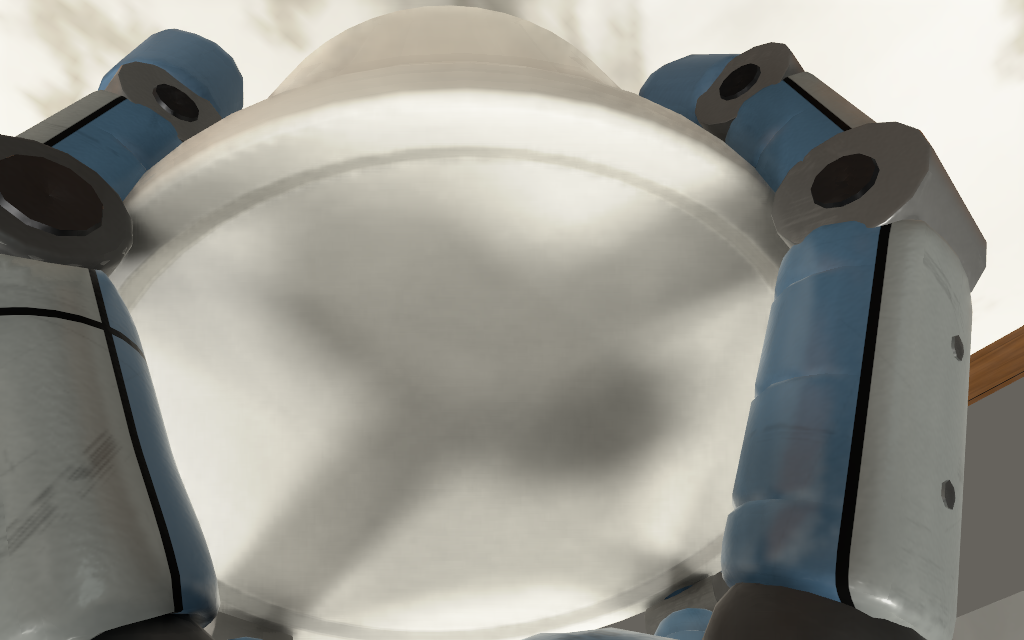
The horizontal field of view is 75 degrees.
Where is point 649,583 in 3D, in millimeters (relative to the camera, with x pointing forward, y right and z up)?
(119, 25, -47)

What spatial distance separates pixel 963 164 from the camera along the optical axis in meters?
0.219

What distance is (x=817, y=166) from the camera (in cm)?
6.6

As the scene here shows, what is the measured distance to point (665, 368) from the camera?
0.283 ft

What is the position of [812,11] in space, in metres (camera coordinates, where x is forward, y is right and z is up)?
(0.185, 0.084, 0.086)

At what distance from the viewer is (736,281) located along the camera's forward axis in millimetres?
78

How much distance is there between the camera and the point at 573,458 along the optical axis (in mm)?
96

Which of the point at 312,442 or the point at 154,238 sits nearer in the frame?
the point at 154,238

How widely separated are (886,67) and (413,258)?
0.187 m

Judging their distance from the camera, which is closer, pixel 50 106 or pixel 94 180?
pixel 94 180

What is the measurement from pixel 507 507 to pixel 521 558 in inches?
0.57

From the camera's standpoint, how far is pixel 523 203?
0.227 ft

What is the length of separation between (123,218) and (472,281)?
3.5 centimetres

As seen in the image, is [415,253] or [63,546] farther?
[415,253]

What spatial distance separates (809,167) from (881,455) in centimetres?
3.2

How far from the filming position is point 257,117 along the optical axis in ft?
0.206

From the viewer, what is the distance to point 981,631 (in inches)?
96.02

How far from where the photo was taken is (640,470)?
99 mm

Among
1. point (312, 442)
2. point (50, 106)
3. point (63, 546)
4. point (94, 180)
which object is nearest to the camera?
point (63, 546)

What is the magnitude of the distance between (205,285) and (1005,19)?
8.93 inches

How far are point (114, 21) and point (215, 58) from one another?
108 mm

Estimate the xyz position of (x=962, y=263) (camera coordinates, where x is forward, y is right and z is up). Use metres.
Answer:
(0.062, 0.042, 0.005)

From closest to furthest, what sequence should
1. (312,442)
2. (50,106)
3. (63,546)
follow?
(63,546), (312,442), (50,106)
